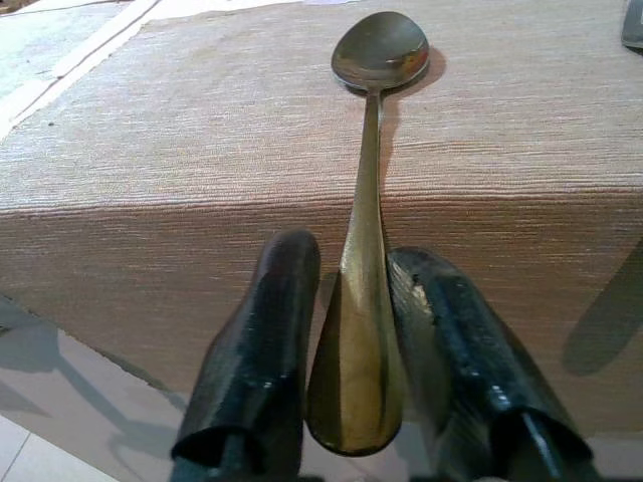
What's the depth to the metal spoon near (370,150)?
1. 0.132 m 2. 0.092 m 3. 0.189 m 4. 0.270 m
1

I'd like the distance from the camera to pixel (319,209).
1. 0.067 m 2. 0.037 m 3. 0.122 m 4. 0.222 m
3

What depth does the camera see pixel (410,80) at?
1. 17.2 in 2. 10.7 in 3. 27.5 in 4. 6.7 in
4

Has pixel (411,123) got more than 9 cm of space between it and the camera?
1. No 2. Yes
2

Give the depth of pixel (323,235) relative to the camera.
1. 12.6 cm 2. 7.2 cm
1

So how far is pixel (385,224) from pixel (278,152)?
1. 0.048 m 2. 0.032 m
1

